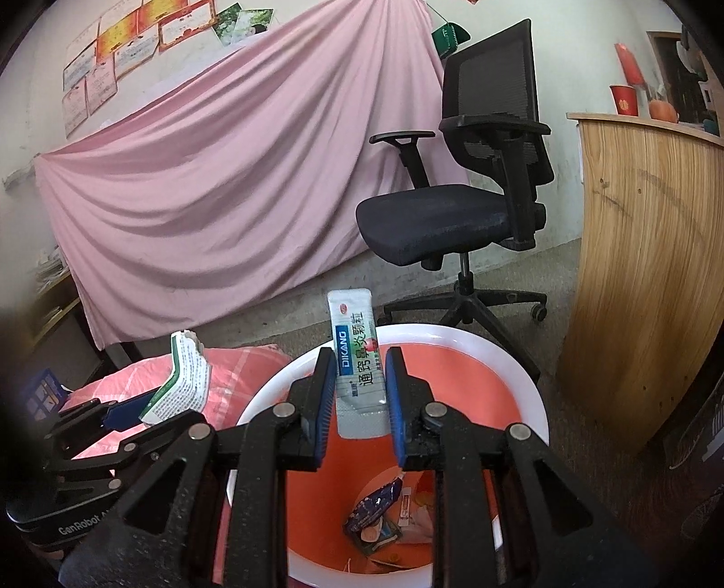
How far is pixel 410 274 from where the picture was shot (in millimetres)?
1189

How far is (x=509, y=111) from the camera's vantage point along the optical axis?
0.491m

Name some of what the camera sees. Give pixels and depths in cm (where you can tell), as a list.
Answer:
- pink sheet [226,181]: 84.4 cm
- wooden counter [652,272]

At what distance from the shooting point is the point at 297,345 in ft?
3.693

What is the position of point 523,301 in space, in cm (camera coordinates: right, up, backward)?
(56.4, -4.5, -83.0)

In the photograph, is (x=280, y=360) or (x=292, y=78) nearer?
(x=280, y=360)

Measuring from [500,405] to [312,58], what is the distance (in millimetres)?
1099

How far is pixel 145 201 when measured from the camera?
798 millimetres

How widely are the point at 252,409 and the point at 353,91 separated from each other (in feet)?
3.240

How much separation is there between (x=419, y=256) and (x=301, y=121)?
0.684 m

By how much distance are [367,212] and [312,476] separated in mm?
635

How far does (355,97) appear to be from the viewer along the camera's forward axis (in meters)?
0.806

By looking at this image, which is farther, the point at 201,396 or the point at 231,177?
the point at 231,177

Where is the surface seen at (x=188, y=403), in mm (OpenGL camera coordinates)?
(-97, -66, -129)

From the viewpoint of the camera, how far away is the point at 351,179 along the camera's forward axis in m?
0.910

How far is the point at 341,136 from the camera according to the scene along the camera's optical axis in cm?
86.0

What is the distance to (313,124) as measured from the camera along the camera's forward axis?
0.833 meters

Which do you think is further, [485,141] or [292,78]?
[292,78]
